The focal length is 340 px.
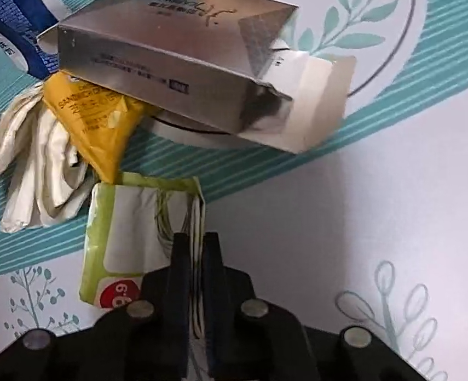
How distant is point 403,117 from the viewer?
12.5 cm

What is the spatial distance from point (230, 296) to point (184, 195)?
4.7 centimetres

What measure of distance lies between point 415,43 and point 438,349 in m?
0.13

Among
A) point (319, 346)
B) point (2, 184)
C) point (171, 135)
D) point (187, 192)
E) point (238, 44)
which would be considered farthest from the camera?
point (2, 184)

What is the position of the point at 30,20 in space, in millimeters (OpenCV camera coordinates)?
(-114, -94, 146)

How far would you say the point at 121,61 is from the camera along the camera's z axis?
0.11 meters

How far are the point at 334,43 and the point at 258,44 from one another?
5.5cm

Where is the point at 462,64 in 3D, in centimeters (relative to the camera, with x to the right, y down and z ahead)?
(10.5, -5.1, 11.8)

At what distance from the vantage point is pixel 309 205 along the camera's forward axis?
0.436ft

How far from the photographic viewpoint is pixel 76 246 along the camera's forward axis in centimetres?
16.7

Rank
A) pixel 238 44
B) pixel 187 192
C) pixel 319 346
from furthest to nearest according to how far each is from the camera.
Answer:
pixel 187 192
pixel 238 44
pixel 319 346

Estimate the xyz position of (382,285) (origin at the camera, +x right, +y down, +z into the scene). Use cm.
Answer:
(5.8, 3.8, 11.9)

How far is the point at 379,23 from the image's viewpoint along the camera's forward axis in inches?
5.21

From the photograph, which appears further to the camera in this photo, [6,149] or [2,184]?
[2,184]

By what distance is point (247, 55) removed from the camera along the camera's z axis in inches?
3.92

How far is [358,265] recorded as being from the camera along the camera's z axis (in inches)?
4.84

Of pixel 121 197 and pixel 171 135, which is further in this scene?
pixel 171 135

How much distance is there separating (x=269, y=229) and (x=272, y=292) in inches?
1.02

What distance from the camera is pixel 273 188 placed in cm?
13.9

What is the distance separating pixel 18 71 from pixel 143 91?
7.08 inches

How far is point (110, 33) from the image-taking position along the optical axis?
10.7cm

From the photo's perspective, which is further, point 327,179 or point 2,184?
point 2,184

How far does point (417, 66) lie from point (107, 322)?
14.9 centimetres
